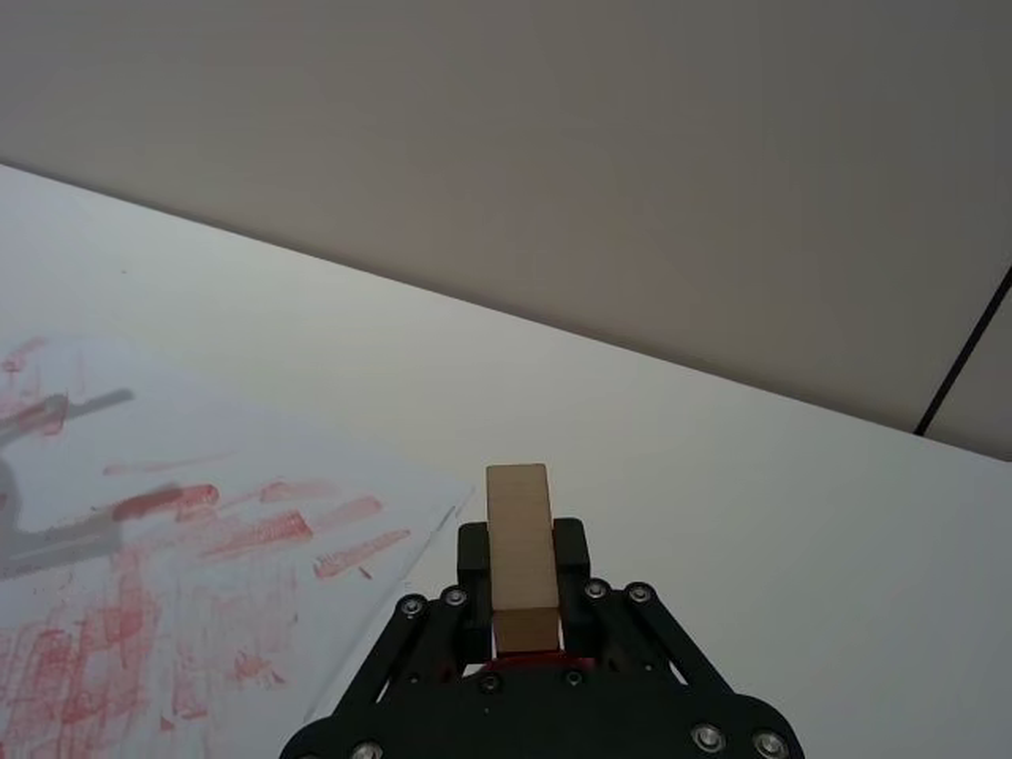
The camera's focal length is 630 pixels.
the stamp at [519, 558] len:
4.8 centimeters
